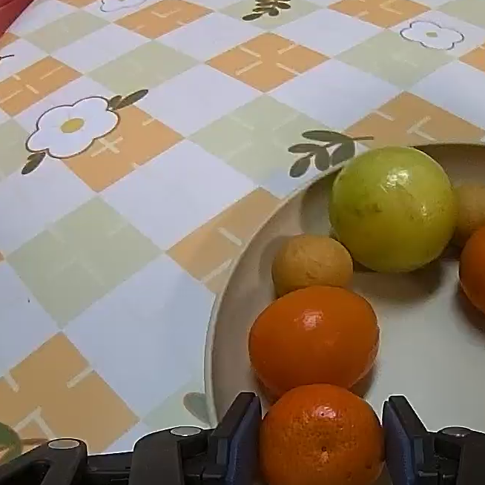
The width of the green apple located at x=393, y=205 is 5 centimetres.
